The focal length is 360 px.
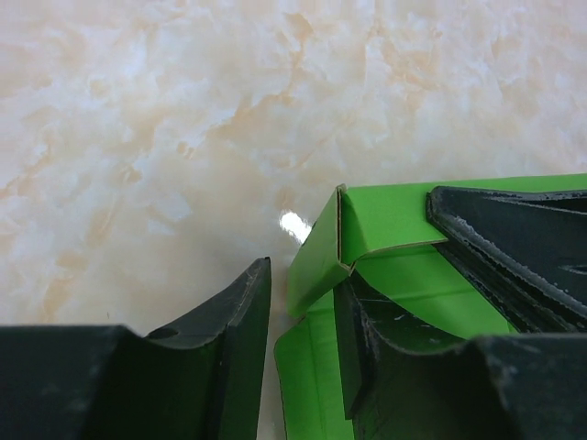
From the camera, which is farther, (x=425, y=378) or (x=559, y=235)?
(x=559, y=235)

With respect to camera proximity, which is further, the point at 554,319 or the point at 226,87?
the point at 226,87

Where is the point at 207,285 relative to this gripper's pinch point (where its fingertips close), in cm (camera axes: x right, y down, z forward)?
(-4.3, 1.1, 1.9)

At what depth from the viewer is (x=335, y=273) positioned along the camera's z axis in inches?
4.47

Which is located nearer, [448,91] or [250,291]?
[250,291]

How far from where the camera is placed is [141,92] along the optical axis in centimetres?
18.2

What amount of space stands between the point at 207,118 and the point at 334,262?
0.387 feet

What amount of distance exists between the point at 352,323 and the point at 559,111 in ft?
0.885

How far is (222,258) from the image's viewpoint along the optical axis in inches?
6.80

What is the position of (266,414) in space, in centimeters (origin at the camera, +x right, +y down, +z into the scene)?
(-1.4, 8.8, 16.1)

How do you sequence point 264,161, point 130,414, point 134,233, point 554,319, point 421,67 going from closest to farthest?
point 130,414
point 554,319
point 134,233
point 264,161
point 421,67

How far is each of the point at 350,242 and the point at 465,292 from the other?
0.371 feet

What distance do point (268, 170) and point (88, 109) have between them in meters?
0.093

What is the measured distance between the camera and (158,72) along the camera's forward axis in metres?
0.187

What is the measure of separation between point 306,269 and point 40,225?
119 mm

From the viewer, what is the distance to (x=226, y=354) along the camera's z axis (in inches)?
2.46

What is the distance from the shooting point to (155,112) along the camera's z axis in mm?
182

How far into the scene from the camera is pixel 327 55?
21.7 centimetres

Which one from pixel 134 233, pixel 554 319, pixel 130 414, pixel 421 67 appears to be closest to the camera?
pixel 130 414

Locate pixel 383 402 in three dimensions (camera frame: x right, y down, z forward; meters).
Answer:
(0.015, 0.031, 0.061)

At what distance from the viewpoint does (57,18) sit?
180 millimetres

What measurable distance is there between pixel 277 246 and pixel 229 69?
10.2cm

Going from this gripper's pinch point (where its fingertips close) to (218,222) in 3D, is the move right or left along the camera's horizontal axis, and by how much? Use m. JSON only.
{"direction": "left", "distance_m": 0.040}

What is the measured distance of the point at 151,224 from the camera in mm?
168

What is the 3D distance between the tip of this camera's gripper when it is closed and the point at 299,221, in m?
0.042

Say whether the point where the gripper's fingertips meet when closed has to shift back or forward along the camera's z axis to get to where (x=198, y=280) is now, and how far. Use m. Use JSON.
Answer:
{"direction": "forward", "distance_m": 0.018}

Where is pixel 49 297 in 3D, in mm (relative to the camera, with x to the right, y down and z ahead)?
(-106, 33, 151)
